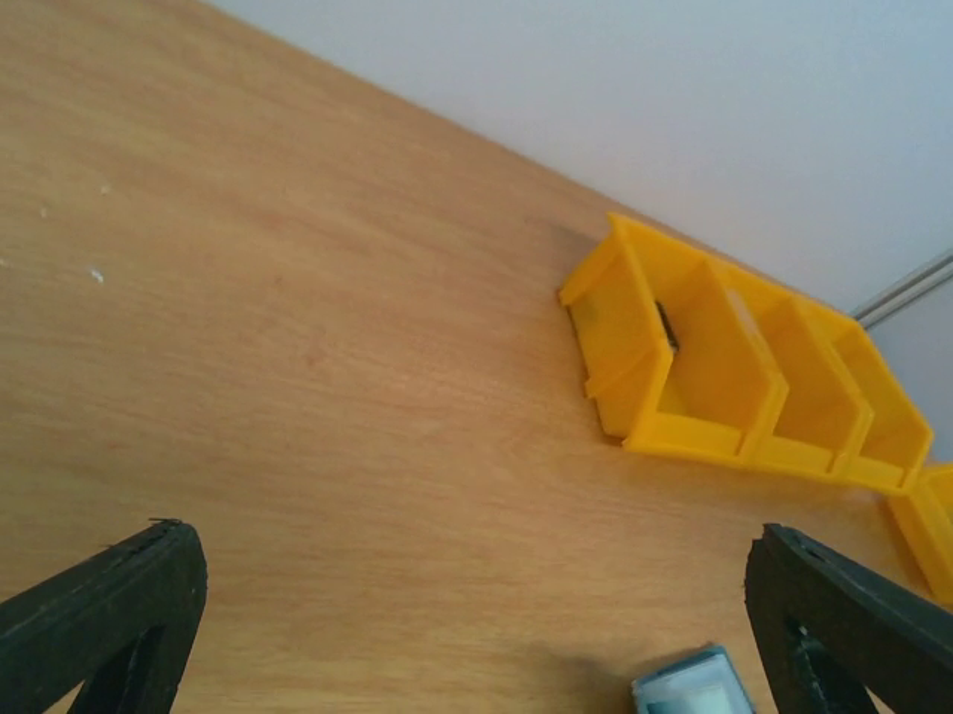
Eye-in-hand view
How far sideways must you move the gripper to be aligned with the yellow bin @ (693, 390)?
It's 0.173 m right.

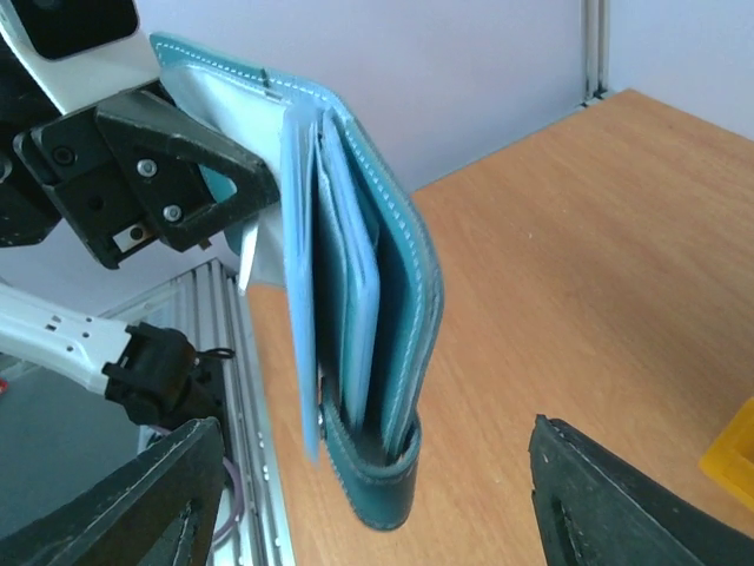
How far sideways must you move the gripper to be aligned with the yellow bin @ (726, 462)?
It's 0.256 m right.

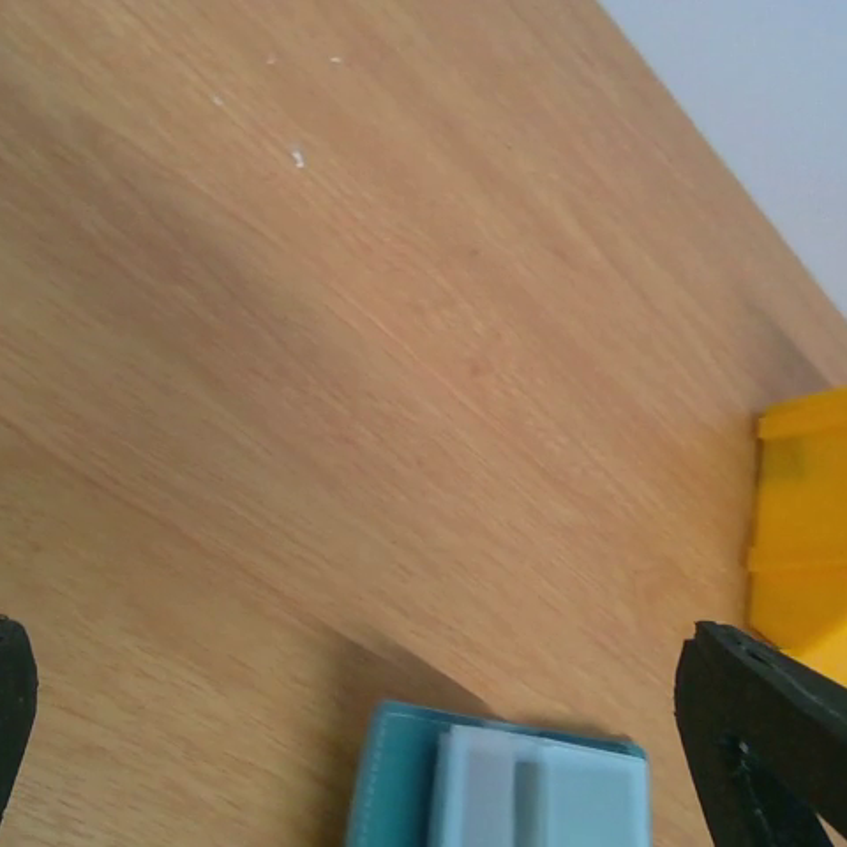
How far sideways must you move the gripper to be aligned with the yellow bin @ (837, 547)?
It's 0.233 m right.

